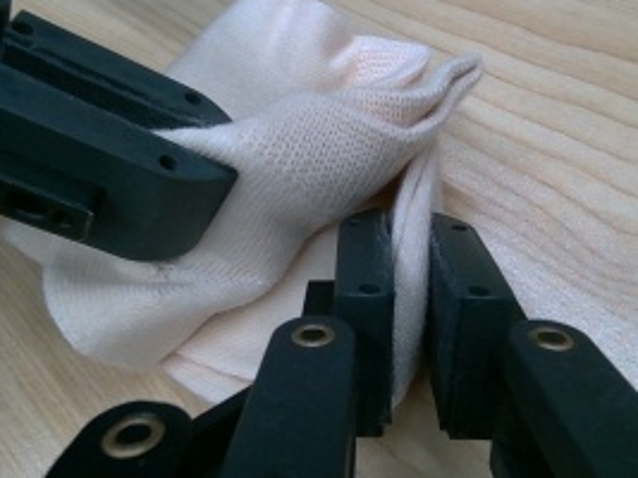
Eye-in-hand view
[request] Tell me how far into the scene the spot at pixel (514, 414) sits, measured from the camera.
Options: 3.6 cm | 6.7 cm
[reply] 6.7 cm
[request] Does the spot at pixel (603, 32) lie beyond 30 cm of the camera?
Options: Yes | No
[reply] No
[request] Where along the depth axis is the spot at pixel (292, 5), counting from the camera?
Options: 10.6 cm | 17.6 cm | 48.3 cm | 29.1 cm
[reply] 10.6 cm
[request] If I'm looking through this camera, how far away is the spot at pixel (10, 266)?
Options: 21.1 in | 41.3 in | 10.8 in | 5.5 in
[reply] 5.5 in
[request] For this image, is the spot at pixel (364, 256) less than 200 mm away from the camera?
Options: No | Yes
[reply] Yes
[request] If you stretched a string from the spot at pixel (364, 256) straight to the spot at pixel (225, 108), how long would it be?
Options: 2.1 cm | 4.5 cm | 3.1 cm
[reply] 4.5 cm
